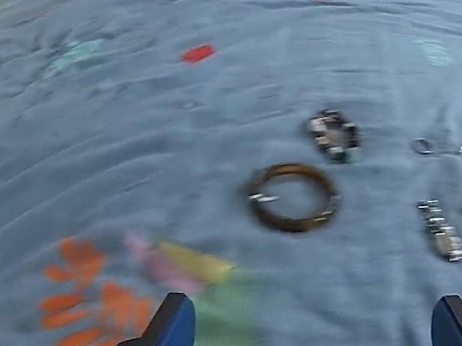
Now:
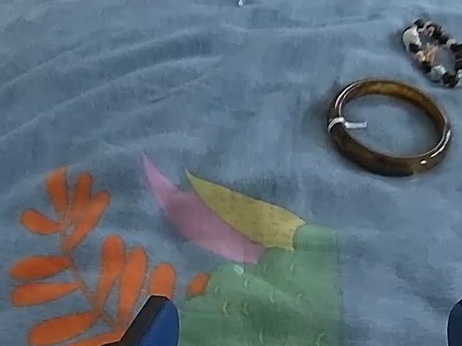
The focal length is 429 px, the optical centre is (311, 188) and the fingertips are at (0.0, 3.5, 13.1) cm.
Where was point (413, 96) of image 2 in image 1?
[313, 173]
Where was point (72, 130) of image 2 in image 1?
[73, 211]
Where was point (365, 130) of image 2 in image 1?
[276, 201]
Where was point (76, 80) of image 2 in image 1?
[71, 173]
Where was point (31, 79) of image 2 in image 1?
[37, 171]
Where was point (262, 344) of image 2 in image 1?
[207, 342]
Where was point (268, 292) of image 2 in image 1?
[210, 310]
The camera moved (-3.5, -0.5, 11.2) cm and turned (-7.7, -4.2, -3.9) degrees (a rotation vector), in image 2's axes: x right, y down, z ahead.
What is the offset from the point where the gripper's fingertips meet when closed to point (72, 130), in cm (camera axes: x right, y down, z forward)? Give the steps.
Same point in image 1: (73, 211)
Lens distortion: too large to triangulate
Depth by eye ~ 22.6 cm
Right of the camera ~ -14.3 cm
Down from the camera ~ -3.4 cm
From the fingertips = (right, down, depth) - fingertips = (-14.3, -3.4, 22.6) - (0.0, 3.5, 13.1) = (-14.3, -6.9, 9.5) cm
If I closed now, would that point be between the fingertips? no
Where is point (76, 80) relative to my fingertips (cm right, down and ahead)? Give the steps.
Same point in image 1: (71, 173)
Lens distortion: too large to triangulate
Depth by eye ~ 25.0 cm
Right of the camera ~ -15.8 cm
Down from the camera ~ -7.2 cm
From the fingertips = (right, down, depth) - fingertips = (-15.8, -7.2, 25.0) - (0.0, 3.5, 13.1) = (-15.8, -10.7, 11.9) cm
If I closed now, would that point be between the fingertips? no
